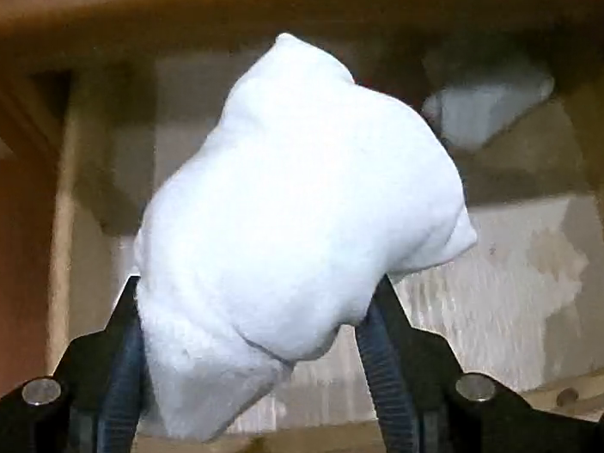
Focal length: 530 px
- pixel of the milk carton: Not in view
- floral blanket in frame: Nope
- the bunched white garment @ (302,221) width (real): 51 millimeters
